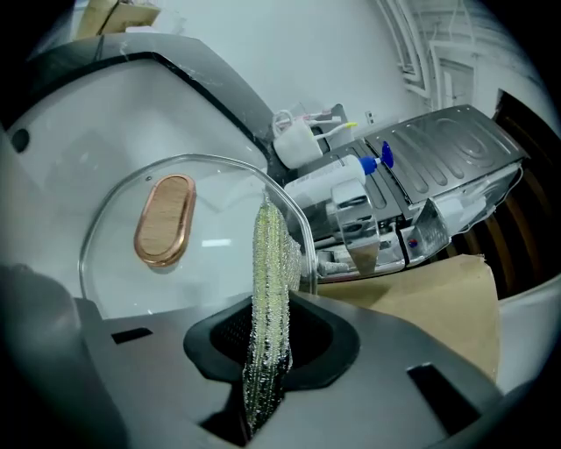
the spot at pixel (225, 309) distance to camera: 72 mm
the spot at pixel (284, 124) depth (from camera): 261 mm
camera-to-spot at pixel (196, 154) distance: 187 mm
the spot at pixel (177, 132) camera distance: 164 mm
the spot at pixel (343, 198) camera range: 62 mm
the spot at pixel (382, 280) vs the spot at pixel (331, 132) nearer: The spot at pixel (382, 280)
